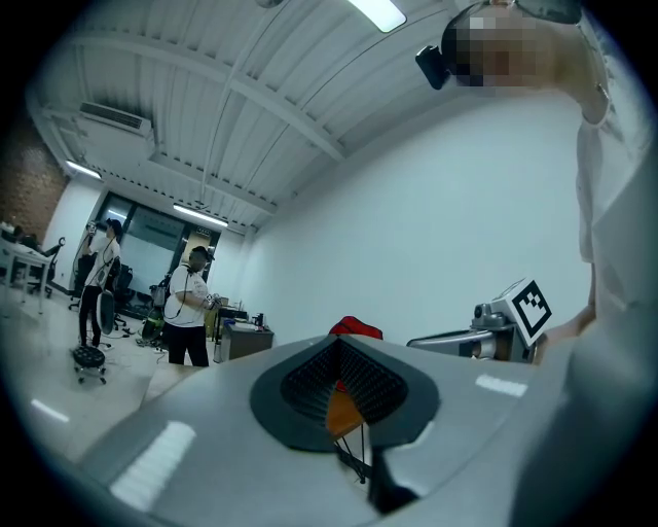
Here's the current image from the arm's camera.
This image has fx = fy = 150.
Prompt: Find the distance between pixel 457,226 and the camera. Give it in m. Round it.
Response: Around 0.7 meters

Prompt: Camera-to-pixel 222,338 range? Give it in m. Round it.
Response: Around 1.7 meters

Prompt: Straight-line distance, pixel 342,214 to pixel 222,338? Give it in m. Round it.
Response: Around 2.2 meters

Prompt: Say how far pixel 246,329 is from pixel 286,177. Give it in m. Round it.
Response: Around 2.2 meters

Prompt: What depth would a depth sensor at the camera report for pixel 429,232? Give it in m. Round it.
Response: Around 0.8 meters

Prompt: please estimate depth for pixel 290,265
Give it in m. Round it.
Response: Around 1.8 meters

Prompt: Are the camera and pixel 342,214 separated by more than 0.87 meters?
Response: Yep

